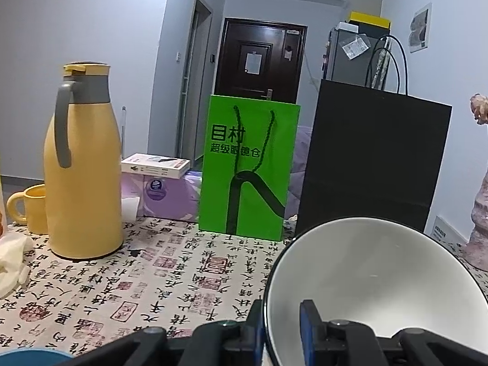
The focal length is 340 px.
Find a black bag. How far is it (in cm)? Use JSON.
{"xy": [372, 165], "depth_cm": 64.2}
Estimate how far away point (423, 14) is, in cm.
205.7
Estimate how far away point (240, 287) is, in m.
0.530
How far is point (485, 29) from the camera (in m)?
1.280
